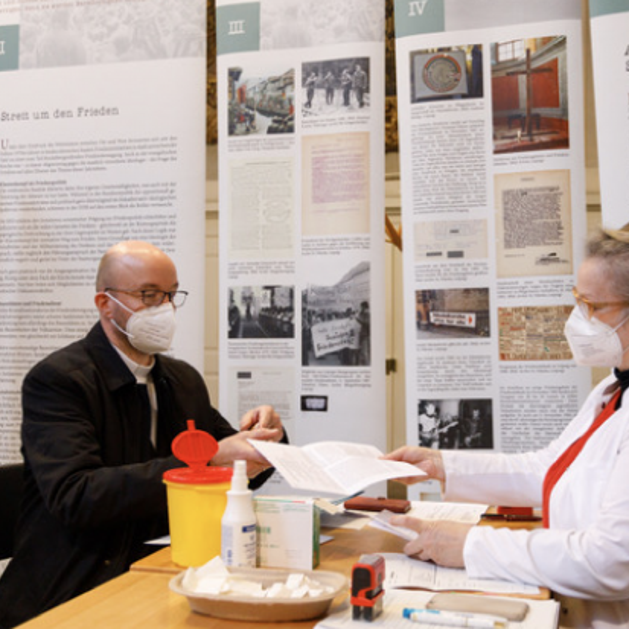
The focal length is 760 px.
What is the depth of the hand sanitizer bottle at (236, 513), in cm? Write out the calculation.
Endpoints: (239, 459), (238, 567)
True size ≈ 19.9 cm
Size in the image = √((239 − 238)² + (567 − 459)²) = 108 px
Depth = focal length × true size / size in the image = 760 × 19.9 / 108 = 140.0 cm
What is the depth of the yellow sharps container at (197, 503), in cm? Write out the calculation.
Endpoints: (204, 430), (181, 567)
True size ≈ 27.4 cm
Size in the image = √((204 − 181)² + (567 − 430)²) = 139 px
Depth = focal length × true size / size in the image = 760 × 27.4 / 139 = 149.8 cm
